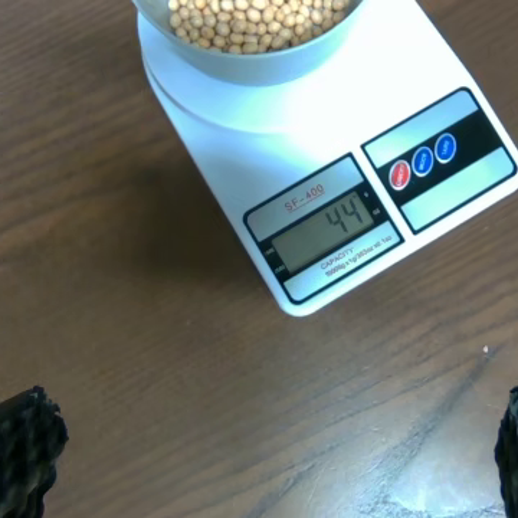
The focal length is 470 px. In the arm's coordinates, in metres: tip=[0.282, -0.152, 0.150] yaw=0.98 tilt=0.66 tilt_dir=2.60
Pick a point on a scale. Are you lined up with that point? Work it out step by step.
Scale: at (354, 157)
Where the gripper would land if lowered vertically: (292, 382)
Error right in the image ≈ 0.033 m
Error up in the image ≈ 0.116 m
Image right, in the arm's axes = (cos(yaw), sin(yaw)) = (cos(0.98), sin(0.98)) = (0.557, 0.830)
Image up, in the arm's axes = (-sin(yaw), cos(yaw)) = (-0.830, 0.557)
Move = error right × image right + error up × image up = 0.033 × (0.557, 0.830) + 0.116 × (-0.830, 0.557) = (-0.078, 0.092) m
New position = tip + move = (0.282, -0.152) + (-0.078, 0.092) = (0.204, -0.060) m
Length of the move = √((-0.078)² + 0.092²) = 0.121 m
Lined up (within 0.02 m)? 0.121 ≥ 0.02, so no
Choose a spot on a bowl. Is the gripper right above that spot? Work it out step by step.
Bowl: at (276, 66)
Where the gripper would land if lowered vertically: (292, 382)
Error right in the image ≈ -0.006 m
Error up in the image ≈ 0.138 m
Image right, in the arm's axes = (cos(yaw), sin(yaw)) = (cos(0.98), sin(0.98)) = (0.557, 0.830)
Image up, in the arm's axes = (-sin(yaw), cos(yaw)) = (-0.830, 0.557)
Move = error right × image right + error up × image up = -0.006 × (0.557, 0.830) + 0.138 × (-0.830, 0.557) = (-0.118, 0.072) m
New position = tip + move = (0.282, -0.152) + (-0.118, 0.072) = (0.164, -0.080) m
Length of the move = √((-0.118)² + 0.072²) = 0.138 m
Lined up (within 0.02 m)? 0.138 ≥ 0.02, so no
